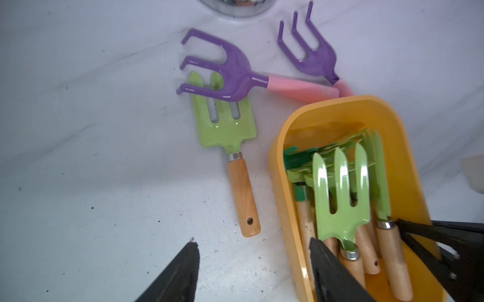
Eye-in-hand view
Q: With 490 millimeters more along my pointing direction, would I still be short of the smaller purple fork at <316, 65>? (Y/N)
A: N.
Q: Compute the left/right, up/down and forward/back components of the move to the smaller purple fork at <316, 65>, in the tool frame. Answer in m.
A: 0.096 meters to the right; 0.081 meters up; 0.207 meters forward.
